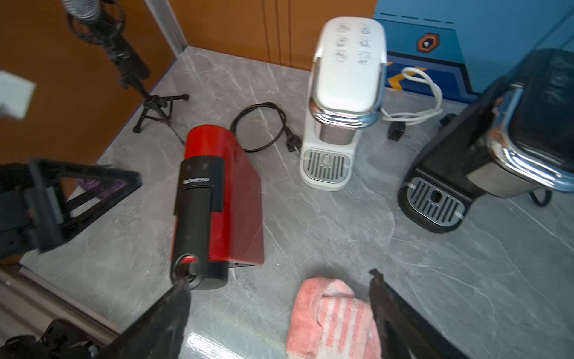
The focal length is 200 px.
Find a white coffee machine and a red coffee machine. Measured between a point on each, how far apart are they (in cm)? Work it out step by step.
White coffee machine: at (345, 87), depth ≈ 26.4 cm
Red coffee machine: at (218, 237), depth ≈ 24.6 cm
Offset across the image ≈ 24.0 cm
Depth offset = 26.4 - 24.6 = 1.8 cm
Straight-line distance = sqrt(offset across the image^2 + depth offset^2) = sqrt(24.0^2 + 1.8^2) = 24.1 cm
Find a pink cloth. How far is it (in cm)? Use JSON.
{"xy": [333, 328], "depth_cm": 31.8}
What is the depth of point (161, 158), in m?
0.53
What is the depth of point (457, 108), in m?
0.53
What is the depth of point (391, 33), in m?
0.49
